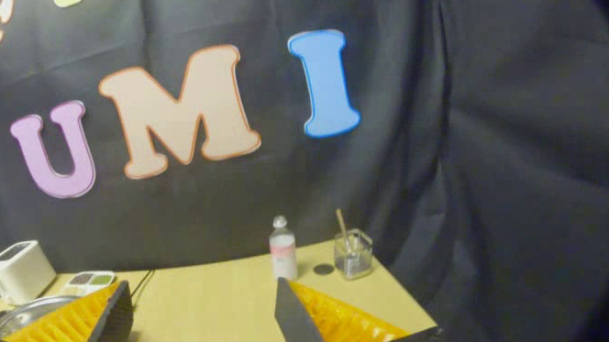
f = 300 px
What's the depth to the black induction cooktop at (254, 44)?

not in view

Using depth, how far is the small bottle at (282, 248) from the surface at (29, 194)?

74.2 centimetres

